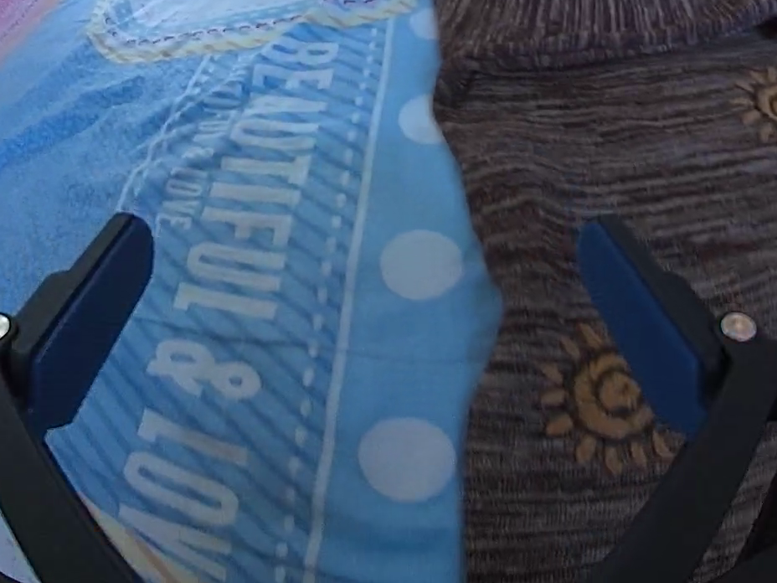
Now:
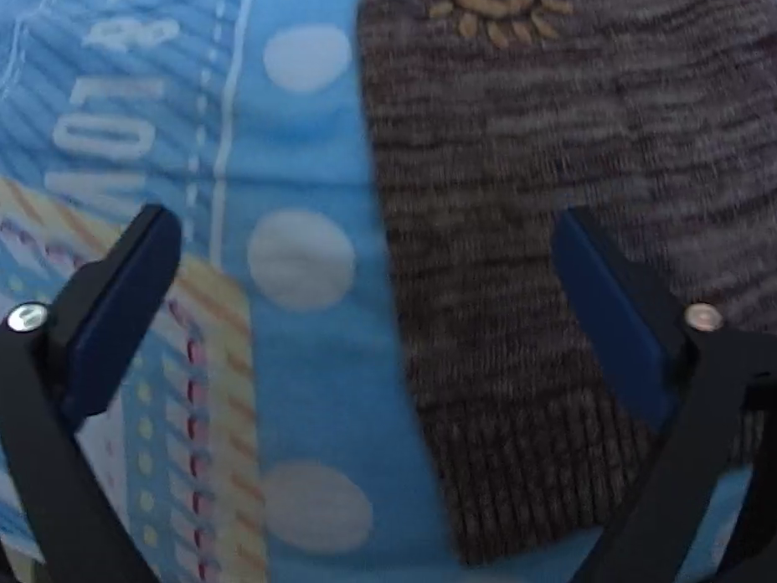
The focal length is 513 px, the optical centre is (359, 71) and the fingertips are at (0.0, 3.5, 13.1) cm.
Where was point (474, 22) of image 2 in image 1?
[592, 444]
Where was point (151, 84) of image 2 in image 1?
[231, 449]
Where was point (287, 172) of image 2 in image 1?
[380, 580]
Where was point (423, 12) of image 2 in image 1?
[540, 427]
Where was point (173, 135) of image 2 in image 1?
[259, 514]
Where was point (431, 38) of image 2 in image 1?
[544, 462]
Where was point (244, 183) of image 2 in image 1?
[335, 579]
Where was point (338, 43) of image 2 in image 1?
[443, 449]
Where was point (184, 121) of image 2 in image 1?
[271, 503]
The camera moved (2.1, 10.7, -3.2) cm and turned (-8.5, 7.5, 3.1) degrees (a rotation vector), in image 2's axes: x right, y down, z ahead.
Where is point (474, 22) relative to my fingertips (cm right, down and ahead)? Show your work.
Match in image 1: (592, 444)
Lens distortion: too large to triangulate
Depth ≈ 16.7 cm
Right of the camera = (x − centre x) × depth ÷ focal length = (474 − 359) × 16.7 ÷ 513 = 3.7 cm
Down from the camera = (y − centre y) × depth ÷ focal length = (22 − 71) × 16.7 ÷ 513 = -1.6 cm
Offset = (right, down, depth) − fingertips = (3.7, -1.6, 16.7) − (0.0, 3.5, 13.1) = (3.7, -5.1, 3.6) cm
If I closed now, would that point be between the fingertips? no
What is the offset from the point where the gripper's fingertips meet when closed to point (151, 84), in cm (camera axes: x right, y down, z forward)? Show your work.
Match in image 1: (231, 449)
Lens distortion: too large to triangulate
Depth ≈ 18.2 cm
Right of the camera ≈ -7.9 cm
Down from the camera ≈ 0.5 cm
Offset = (right, down, depth) − fingertips = (-7.9, 0.5, 18.2) − (0.0, 3.5, 13.1) = (-7.9, -3.0, 5.1) cm
If I closed now, would that point be between the fingertips? no
